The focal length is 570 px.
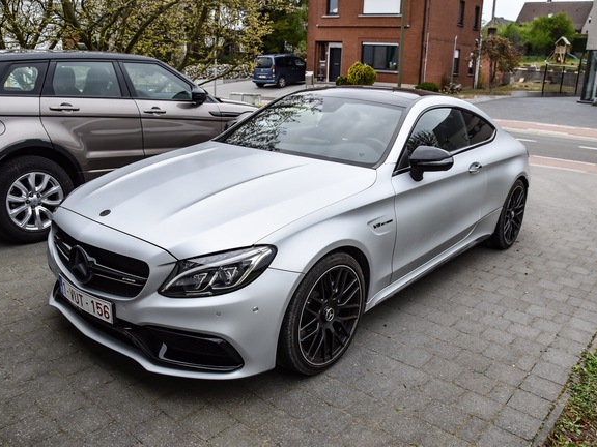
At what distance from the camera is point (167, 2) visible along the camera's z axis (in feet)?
33.1

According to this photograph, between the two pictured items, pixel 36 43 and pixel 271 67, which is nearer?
pixel 36 43

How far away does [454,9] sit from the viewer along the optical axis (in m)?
35.7

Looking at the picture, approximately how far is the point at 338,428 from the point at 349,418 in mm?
113

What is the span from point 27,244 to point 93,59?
2.08 meters

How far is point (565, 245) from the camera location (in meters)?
6.17

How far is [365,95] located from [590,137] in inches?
617

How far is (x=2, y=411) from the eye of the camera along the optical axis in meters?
2.93

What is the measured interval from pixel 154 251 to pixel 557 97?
37.4 m

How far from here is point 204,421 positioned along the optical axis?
2.91 meters

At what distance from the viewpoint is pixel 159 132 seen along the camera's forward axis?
6400 mm

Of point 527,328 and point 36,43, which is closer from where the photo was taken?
point 527,328

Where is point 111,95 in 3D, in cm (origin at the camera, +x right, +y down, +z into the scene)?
(-200, -137, 608)

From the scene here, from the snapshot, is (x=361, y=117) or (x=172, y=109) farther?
(x=172, y=109)

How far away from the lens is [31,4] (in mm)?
9605

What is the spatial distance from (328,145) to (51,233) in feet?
6.53

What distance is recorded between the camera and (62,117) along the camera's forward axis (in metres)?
5.60

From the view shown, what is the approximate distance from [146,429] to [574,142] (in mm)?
16275

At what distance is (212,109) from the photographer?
6.95 meters

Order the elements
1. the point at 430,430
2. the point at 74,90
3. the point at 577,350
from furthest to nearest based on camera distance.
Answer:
the point at 74,90 → the point at 577,350 → the point at 430,430

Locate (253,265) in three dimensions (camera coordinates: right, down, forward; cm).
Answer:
(-23, 22, 292)

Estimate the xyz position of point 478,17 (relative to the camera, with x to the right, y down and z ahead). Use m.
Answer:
(12.66, -14.55, 39.81)

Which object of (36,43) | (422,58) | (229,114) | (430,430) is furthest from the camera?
(422,58)
